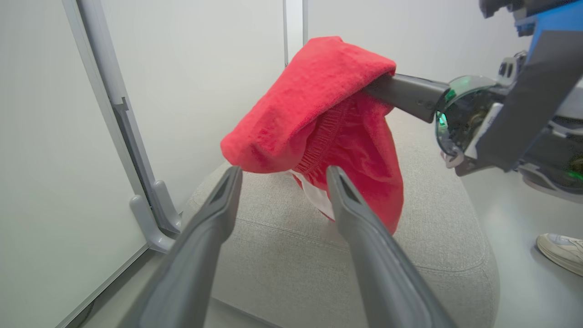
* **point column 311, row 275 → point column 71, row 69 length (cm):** 62
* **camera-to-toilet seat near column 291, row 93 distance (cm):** no toilet seat visible
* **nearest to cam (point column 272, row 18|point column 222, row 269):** point column 222, row 269
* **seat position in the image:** column 282, row 246
